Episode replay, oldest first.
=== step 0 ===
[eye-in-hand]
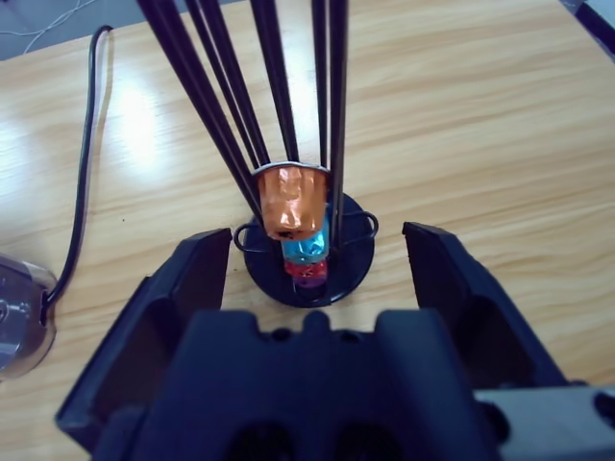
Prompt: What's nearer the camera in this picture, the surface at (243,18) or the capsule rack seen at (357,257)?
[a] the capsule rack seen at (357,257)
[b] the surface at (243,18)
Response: [a]

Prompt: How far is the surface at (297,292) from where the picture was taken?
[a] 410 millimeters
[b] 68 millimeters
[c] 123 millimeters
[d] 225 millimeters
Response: [d]

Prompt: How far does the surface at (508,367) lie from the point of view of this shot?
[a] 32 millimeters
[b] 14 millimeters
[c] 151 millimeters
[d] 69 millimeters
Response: [d]

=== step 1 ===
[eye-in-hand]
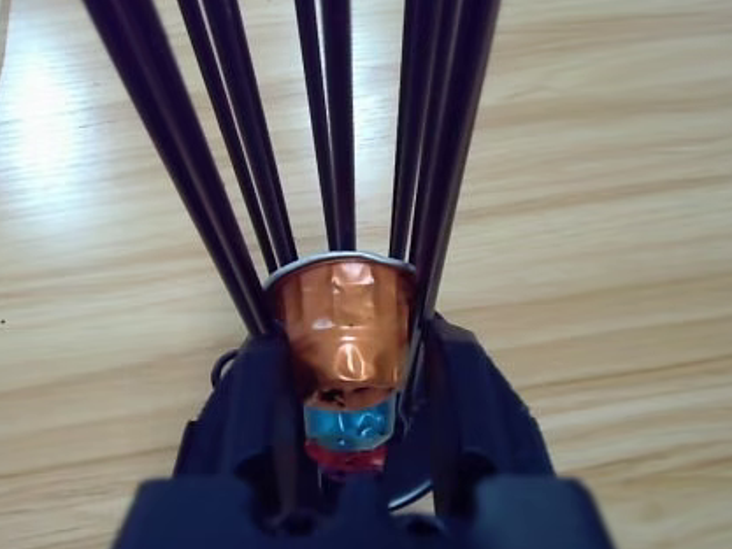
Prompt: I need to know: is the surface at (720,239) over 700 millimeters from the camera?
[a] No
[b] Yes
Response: [a]

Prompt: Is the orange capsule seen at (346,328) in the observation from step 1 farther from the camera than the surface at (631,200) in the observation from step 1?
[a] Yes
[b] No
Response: [b]

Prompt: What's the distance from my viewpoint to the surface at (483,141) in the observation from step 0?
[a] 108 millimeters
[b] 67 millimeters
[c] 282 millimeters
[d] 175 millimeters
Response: [c]

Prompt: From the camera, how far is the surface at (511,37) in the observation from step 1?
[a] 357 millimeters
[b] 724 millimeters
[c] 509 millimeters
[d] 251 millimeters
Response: [a]

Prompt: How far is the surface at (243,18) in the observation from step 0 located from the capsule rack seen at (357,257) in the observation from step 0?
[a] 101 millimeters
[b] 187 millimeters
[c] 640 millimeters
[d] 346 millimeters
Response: [d]

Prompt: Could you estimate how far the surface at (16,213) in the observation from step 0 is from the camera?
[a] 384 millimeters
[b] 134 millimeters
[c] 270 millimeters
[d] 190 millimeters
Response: [c]

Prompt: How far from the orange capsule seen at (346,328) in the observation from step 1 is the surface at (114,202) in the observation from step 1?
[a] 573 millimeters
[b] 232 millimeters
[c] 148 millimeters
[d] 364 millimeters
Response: [b]

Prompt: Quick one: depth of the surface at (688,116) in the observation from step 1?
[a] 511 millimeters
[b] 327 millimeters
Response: [b]

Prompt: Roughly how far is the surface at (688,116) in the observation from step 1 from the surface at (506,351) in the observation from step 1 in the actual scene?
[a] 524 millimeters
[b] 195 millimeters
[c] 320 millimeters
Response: [b]

